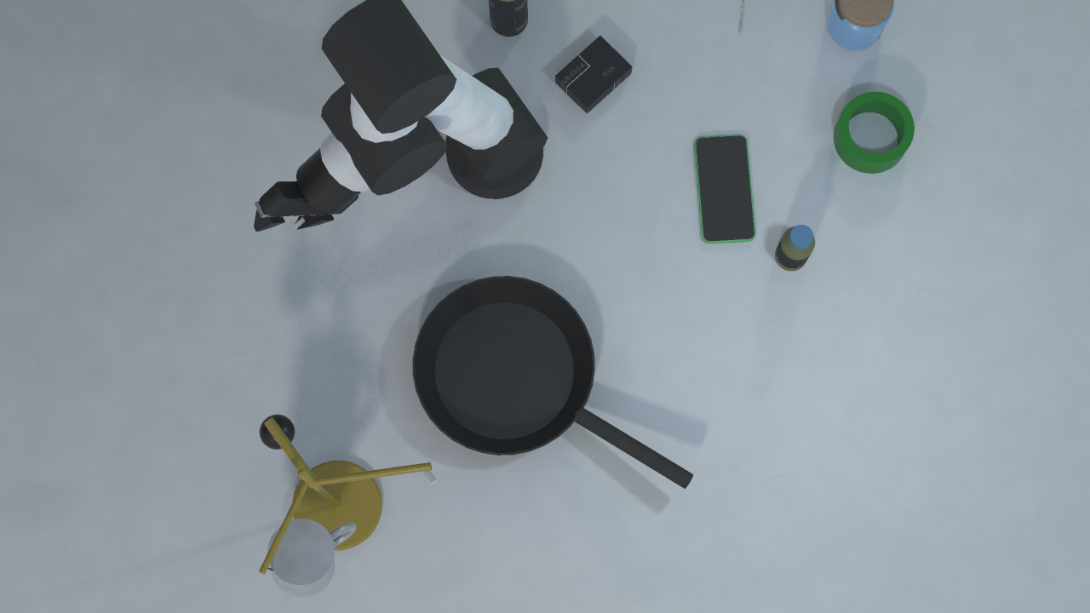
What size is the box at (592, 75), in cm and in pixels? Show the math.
Actual size ≈ 9.1 cm
Opposite edges: (570, 95), (618, 52)
Size in pixels = √((618 − 570)² + (95 − 52)²) = 64 px
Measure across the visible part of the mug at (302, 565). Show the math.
Actual size ≈ 9.4 cm
Opposite edges: (289, 594), (322, 525)
Size in pixels = √((322 − 289)² + (594 − 525)²) = 76 px
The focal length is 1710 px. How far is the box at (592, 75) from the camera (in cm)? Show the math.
Depth = focal length × actual size / size in pixels = 1710 × 9.1 / 64 = 243.1 cm
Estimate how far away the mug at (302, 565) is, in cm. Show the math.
Depth = focal length × actual size / size in pixels = 1710 × 9.4 / 76 = 211.5 cm
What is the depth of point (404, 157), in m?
1.906
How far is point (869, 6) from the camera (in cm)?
229.4
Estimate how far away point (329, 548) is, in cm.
199.2
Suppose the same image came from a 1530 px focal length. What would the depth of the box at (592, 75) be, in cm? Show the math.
Depth = focal length × actual size / size in pixels = 1530 × 9.1 / 64 = 217.5 cm
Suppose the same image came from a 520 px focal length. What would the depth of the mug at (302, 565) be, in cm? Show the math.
Depth = focal length × actual size / size in pixels = 520 × 9.4 / 76 = 64.3 cm
